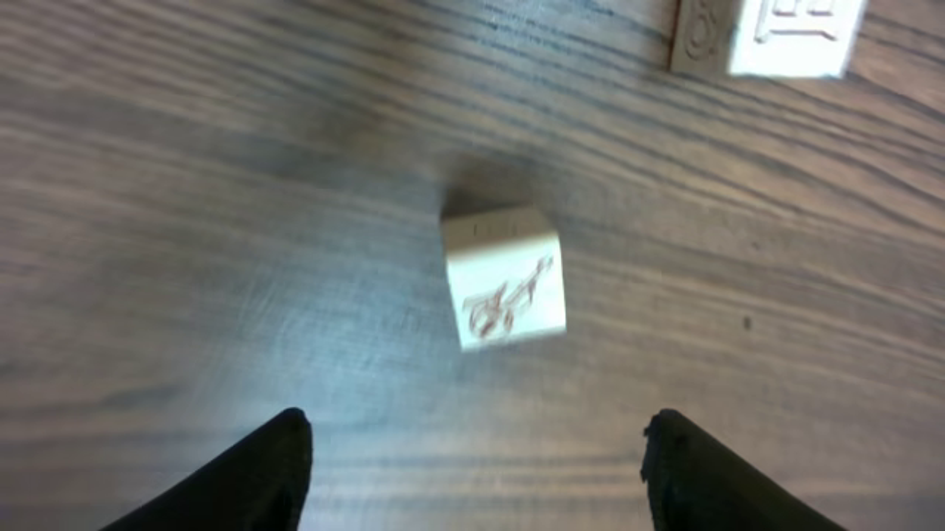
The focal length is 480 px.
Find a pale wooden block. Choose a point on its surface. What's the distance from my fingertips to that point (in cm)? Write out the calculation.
Where the fingertips would meet: pixel (469, 436), depth ≈ 9.5 cm
Pale wooden block: pixel (499, 244), depth ≈ 12.5 cm
Forward = object depth - fingertip depth = 12.5 - 9.5 = 3.0 cm
Right of the fingertips ≈ 0.8 cm
Down from the fingertips ≈ -4.0 cm
Straight-line distance = √(forward² + right² + down²) = √(3.0² + 0.8² + (-4.0)²) = 5.1 cm
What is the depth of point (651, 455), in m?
0.093
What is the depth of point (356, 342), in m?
0.163
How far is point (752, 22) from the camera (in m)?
0.106
